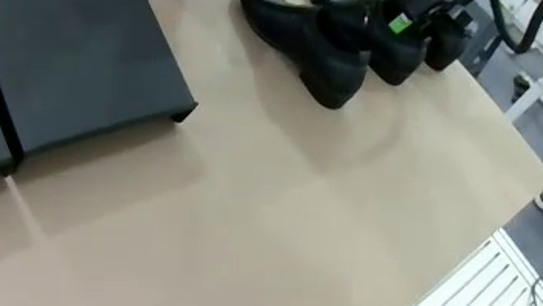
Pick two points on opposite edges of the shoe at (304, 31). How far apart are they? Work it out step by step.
Physical size ≈ 9.2 cm
Endpoints: (282, 53), (326, 11)
Apparent size = sqrt((326 - 282)^2 + (53 - 11)^2) = 61 px
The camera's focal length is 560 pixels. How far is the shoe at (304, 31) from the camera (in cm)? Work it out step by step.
Distance = focal length * physical size / apparent size = 560 * 9.2 / 61 = 84.5 cm
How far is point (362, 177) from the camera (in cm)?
79.2
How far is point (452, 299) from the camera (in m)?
0.94
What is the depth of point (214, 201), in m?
0.66
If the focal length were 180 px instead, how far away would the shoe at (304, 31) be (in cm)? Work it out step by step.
Distance = focal length * physical size / apparent size = 180 * 9.2 / 61 = 27.1 cm
